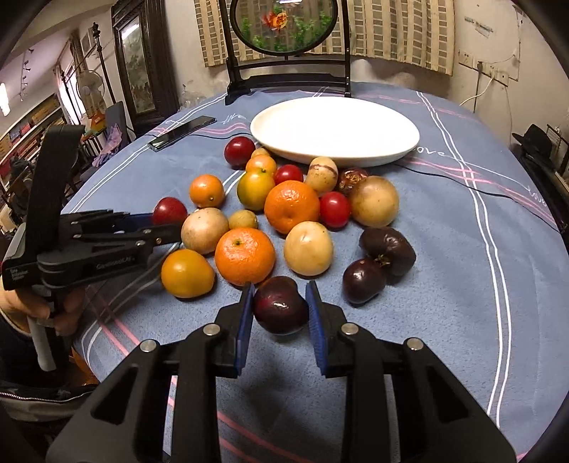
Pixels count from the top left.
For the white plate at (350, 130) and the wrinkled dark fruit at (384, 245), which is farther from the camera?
the white plate

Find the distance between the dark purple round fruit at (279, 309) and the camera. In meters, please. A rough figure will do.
~0.10 meters

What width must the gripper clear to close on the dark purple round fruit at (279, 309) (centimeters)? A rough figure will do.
~3 centimeters

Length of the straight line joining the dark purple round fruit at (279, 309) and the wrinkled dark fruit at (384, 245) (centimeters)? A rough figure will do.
~8 centimeters

